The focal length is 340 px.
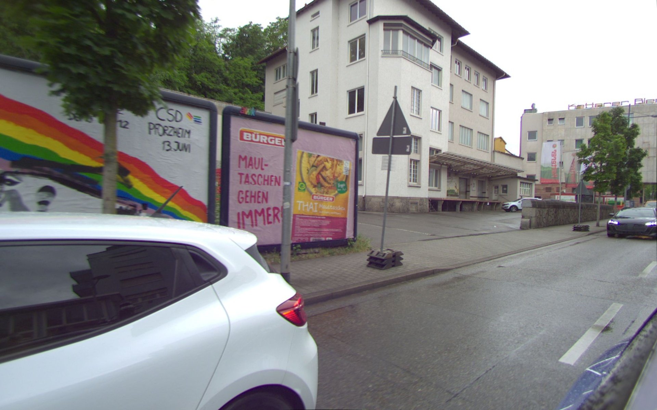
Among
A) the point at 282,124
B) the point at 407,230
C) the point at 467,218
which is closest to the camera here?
the point at 282,124

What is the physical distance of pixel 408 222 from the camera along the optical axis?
1749 centimetres

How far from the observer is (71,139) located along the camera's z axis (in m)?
5.02

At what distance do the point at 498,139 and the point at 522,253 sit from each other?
42.6 meters

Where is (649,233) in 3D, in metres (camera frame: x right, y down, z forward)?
(14.42, 1.38, 15.06)

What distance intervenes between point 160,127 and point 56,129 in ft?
4.66

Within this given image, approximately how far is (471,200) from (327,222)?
1222 inches

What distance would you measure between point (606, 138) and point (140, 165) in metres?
26.2

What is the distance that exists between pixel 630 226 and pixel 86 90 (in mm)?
20329

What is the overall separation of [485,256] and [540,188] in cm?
5425

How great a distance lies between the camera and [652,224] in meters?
14.9

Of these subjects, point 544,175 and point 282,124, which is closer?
point 282,124

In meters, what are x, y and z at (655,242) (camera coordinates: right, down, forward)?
(12.96, 1.55, 13.27)

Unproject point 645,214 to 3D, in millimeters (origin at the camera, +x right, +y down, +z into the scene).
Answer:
(14735, 605, 15580)

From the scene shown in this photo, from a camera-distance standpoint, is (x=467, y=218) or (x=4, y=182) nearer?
(x=4, y=182)

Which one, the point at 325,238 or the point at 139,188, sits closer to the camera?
the point at 139,188

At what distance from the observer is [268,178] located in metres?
7.27

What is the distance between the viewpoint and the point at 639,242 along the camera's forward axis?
43.1 feet

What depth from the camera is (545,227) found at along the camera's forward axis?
19297mm

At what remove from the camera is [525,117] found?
2180 inches

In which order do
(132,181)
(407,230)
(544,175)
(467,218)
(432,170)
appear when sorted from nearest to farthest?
(132,181) → (407,230) → (467,218) → (544,175) → (432,170)

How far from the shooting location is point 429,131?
28415 mm

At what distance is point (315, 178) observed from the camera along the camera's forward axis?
26.7 ft
